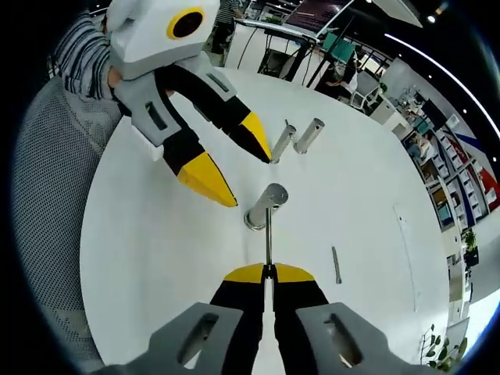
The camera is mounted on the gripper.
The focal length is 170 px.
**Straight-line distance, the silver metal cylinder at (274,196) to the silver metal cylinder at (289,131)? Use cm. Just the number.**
9.7

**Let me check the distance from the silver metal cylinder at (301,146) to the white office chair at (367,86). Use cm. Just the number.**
260.9

